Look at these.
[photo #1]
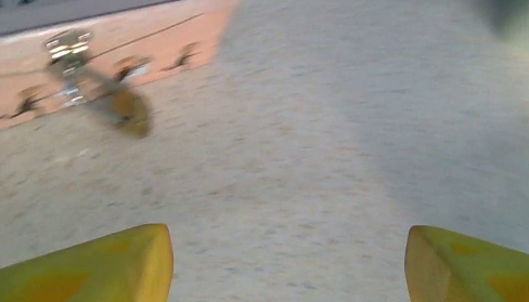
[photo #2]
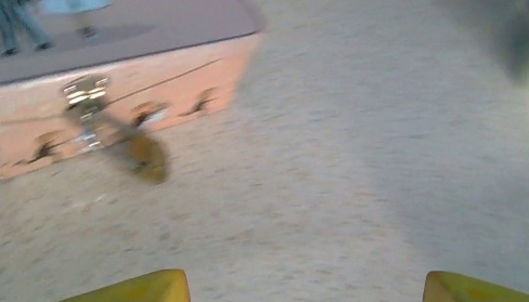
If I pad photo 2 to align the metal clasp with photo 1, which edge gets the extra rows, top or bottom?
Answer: bottom
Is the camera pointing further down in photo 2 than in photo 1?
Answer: no
